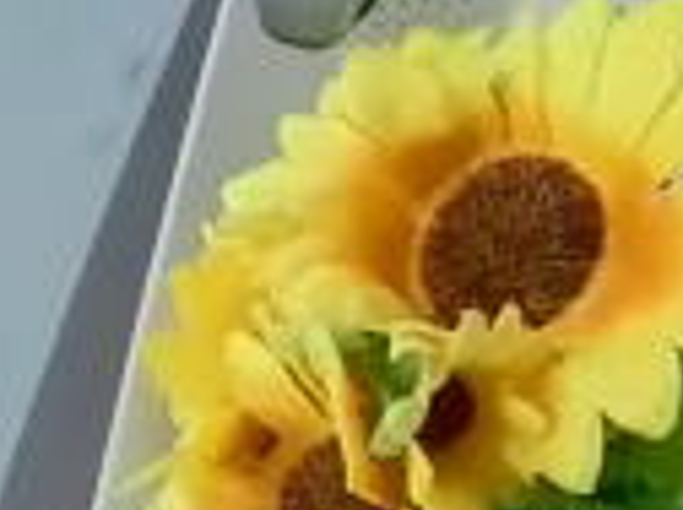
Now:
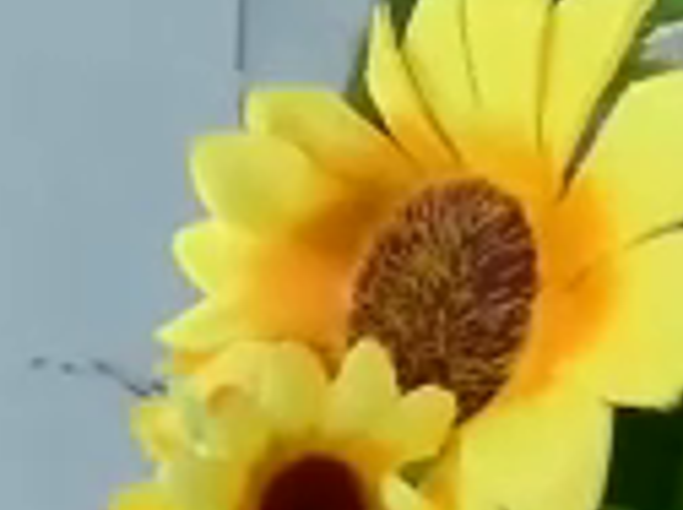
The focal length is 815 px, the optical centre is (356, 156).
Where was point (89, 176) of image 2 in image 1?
out of view
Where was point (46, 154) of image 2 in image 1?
out of view
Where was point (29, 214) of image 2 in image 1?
out of view
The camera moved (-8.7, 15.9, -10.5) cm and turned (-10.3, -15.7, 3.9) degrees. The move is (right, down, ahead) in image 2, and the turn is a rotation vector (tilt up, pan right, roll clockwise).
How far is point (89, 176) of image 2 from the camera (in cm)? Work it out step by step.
In image 1: out of view, so can't triangulate
Estimated depth ≈ 213.1 cm
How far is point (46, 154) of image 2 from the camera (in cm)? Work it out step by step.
In image 1: out of view, so can't triangulate
Estimated depth ≈ 208.6 cm
